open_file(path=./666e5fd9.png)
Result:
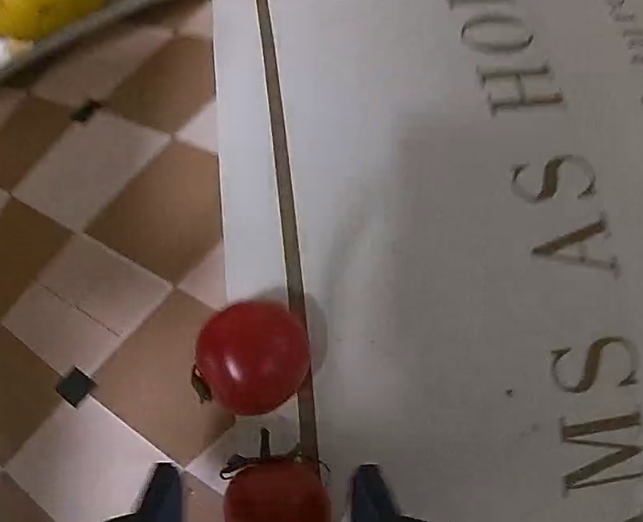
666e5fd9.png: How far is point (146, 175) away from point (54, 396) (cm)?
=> 9.0 cm
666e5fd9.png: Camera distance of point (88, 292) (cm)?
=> 16.9 cm
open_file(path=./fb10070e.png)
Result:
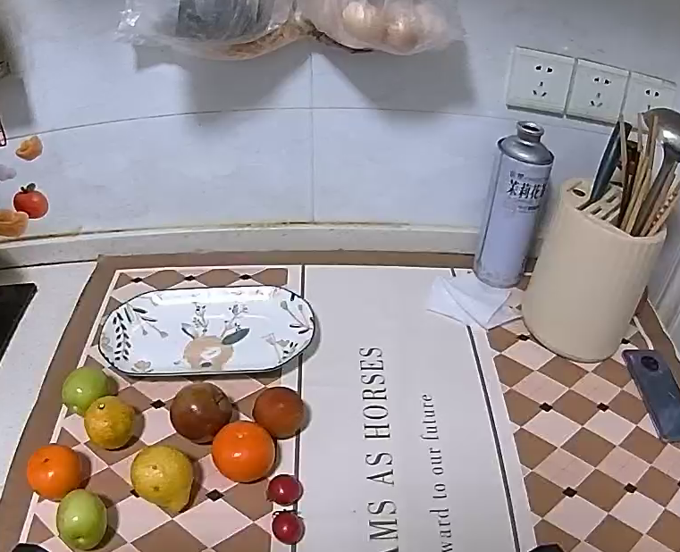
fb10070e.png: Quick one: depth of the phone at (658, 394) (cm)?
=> 64.5 cm
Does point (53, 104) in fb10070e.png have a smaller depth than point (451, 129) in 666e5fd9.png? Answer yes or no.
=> no
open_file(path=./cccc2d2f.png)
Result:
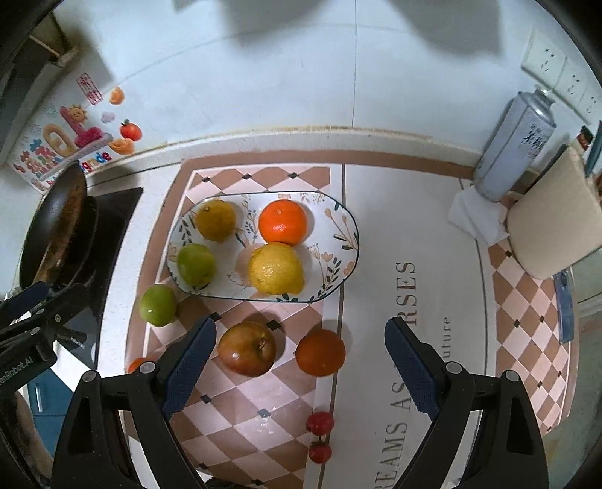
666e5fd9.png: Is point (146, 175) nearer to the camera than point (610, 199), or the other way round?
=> point (610, 199)
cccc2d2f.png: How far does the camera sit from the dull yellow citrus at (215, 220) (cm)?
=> 29.3 cm
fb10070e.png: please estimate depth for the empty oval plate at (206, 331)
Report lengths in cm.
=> 70.5 cm
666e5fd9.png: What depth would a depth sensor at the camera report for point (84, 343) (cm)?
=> 16.3 cm
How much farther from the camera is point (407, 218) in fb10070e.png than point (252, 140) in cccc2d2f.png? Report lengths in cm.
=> 46.7 cm
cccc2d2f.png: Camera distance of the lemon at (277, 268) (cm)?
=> 25.0 cm
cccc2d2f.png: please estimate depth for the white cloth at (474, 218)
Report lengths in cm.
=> 30.1 cm
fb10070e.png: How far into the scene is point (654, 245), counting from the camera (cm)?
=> 58.8 cm
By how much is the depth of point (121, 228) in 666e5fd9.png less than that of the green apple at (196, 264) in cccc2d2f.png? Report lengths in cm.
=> 10.1 cm
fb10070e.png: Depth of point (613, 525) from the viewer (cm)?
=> 50.4 cm
